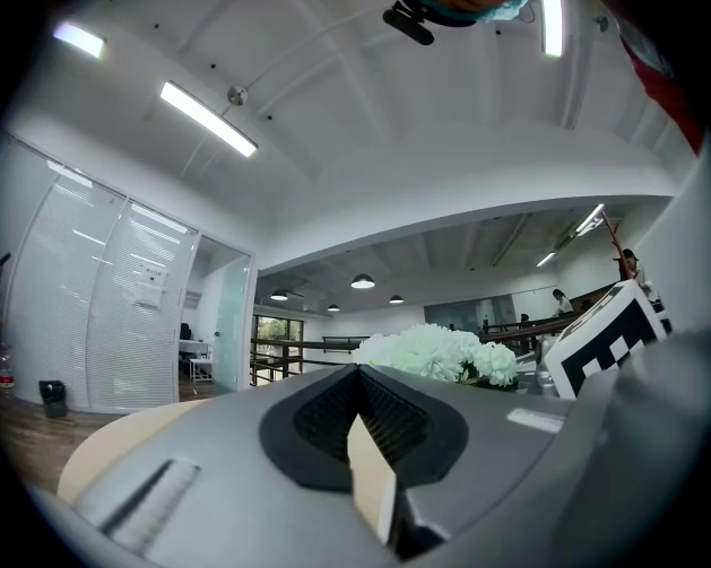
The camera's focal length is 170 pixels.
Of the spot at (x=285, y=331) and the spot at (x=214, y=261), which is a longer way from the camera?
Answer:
spot at (x=285, y=331)
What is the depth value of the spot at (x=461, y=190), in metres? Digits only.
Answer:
1.53
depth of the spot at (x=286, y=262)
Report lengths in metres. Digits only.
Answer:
2.55
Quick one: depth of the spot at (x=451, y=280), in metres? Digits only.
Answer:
6.32
